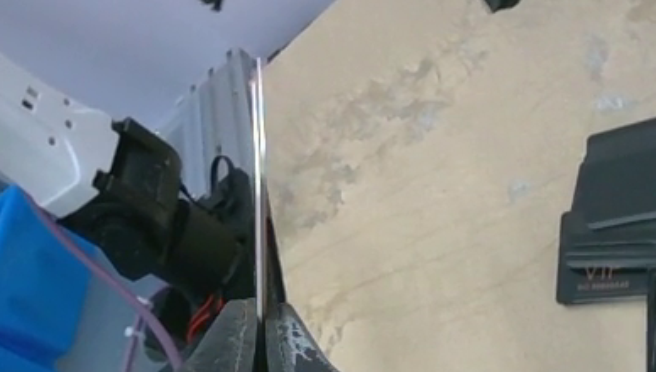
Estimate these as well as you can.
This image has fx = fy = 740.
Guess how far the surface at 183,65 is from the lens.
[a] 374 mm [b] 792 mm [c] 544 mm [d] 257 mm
b
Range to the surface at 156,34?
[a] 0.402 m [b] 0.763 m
b
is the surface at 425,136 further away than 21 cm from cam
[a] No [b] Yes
b
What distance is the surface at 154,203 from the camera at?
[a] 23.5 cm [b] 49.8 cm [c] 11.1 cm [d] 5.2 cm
b
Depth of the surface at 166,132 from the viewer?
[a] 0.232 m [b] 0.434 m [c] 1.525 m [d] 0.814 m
d
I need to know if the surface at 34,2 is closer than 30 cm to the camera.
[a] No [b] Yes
a
